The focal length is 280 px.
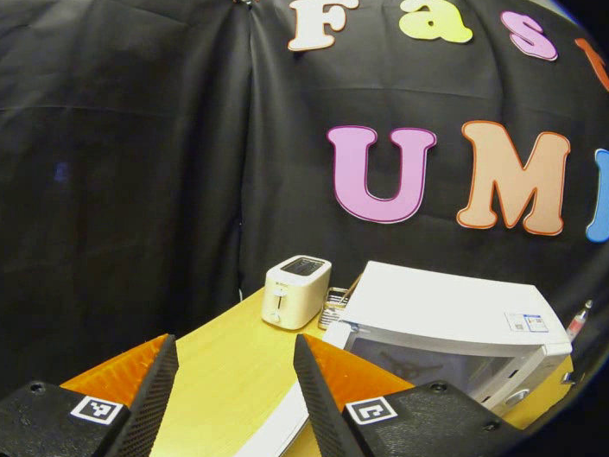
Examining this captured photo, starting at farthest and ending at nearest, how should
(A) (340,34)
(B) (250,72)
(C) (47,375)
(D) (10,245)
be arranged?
(B) (250,72) > (A) (340,34) > (C) (47,375) > (D) (10,245)

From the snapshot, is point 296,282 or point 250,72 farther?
point 250,72

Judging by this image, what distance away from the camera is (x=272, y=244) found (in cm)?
91.2

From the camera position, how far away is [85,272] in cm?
47.7

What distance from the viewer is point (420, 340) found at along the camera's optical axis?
0.304 meters

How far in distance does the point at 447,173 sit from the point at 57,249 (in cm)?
95.4

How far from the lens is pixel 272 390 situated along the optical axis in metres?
0.436

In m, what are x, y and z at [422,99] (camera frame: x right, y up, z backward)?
(0.348, 0.381, -0.631)

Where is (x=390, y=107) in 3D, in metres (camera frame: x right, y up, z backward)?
(0.258, 0.369, -0.678)

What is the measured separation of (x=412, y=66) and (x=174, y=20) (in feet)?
2.412

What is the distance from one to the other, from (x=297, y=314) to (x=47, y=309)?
59.3 centimetres

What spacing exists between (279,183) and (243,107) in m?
0.317

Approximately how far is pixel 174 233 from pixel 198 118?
39.9cm

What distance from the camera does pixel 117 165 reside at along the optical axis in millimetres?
522

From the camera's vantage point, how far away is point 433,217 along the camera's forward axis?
693 mm

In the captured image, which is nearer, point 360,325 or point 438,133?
point 360,325

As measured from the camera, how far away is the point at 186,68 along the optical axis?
63.3 centimetres

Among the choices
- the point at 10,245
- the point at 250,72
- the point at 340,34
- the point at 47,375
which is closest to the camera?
the point at 10,245

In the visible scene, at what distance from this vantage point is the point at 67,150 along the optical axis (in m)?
0.401

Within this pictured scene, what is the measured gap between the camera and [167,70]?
22.78 inches

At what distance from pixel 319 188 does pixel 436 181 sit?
350 millimetres

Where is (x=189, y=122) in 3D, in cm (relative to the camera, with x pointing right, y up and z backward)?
(-31.6, 34.8, -68.2)

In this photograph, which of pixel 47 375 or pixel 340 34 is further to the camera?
pixel 340 34
